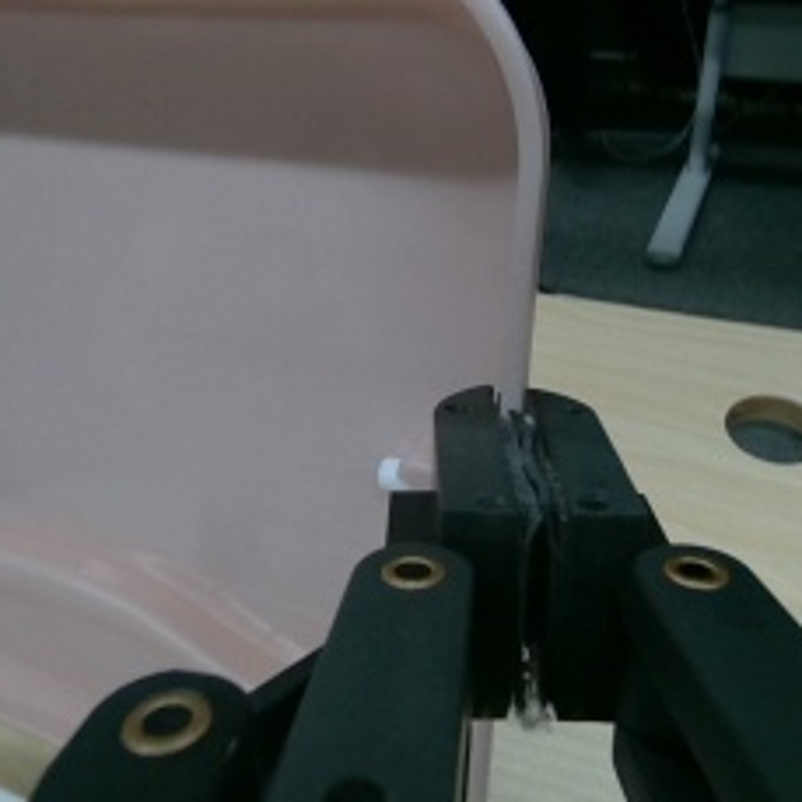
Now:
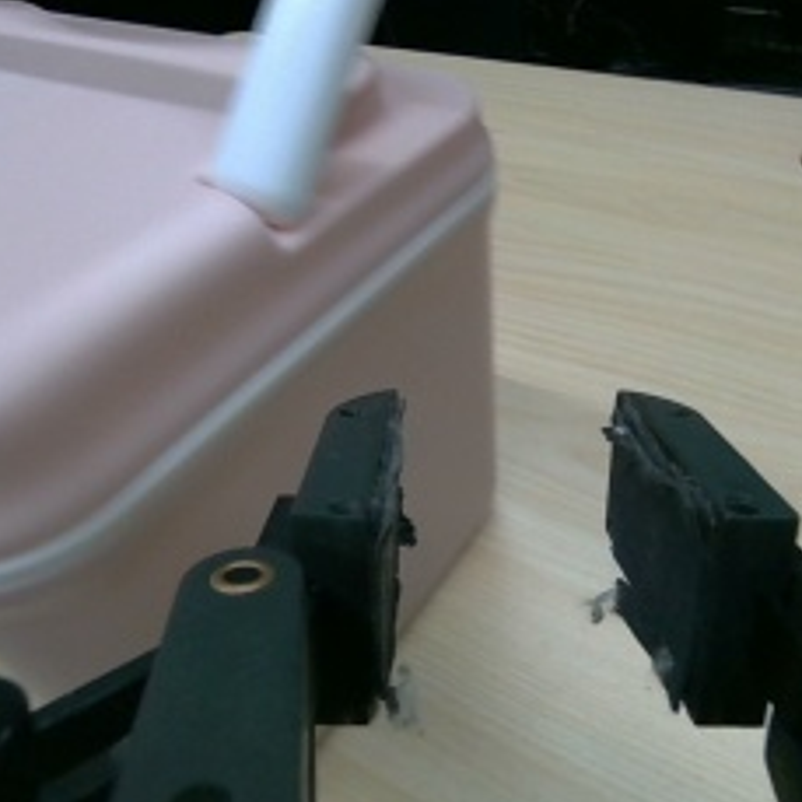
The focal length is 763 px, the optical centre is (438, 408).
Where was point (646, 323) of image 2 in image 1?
[590, 736]
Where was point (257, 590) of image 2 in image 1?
on the gripper
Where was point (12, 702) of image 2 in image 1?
on the gripper
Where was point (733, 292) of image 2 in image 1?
hidden
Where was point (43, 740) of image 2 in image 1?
on the gripper
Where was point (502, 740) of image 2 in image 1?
out of view
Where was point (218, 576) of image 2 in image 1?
on the gripper
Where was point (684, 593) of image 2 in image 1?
on the gripper
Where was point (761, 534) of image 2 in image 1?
on the gripper
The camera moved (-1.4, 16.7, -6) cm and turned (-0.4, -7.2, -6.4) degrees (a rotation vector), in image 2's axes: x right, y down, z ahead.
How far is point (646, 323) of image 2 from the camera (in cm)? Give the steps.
Match in image 1: (590, 736)
Lens distortion: small
Corrected for the turn = (590, 736) rotated by (0.4, 7.2, 6.4) degrees = (653, 760)
Disparity in y = 760 − 323 = 437 px
Pixels from centre = 760 − 408 = 352 px
Depth = (focal length × move down − pixels from centre × move ahead) ÷ disparity = (763 × 16.7 − 352 × (-6)) ÷ 437 = (12742.1 − (-2112)) ÷ 437 = 14854.1 ÷ 437 = 34.0 cm
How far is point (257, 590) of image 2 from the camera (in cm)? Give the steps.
Match in image 1: it moves with the camera, so can't triangulate
Depth ≈ 6.7 cm
